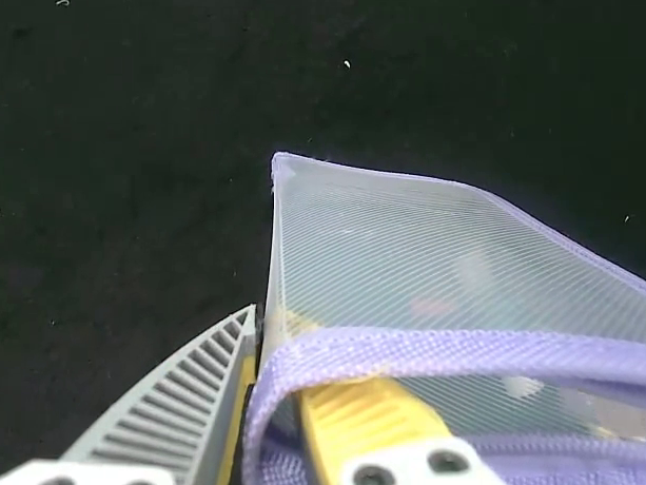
Prompt: Given 170 mm, is pixel column 455, row 59 nearer the camera than that? Return a boolean.
Response: False

Prompt: distance camera pixel column 89, row 414
Measure in mm.
Response: 261 mm.

Prompt: So how far away from us is pixel column 149, row 326 in this picture, in mm?
Response: 269 mm.

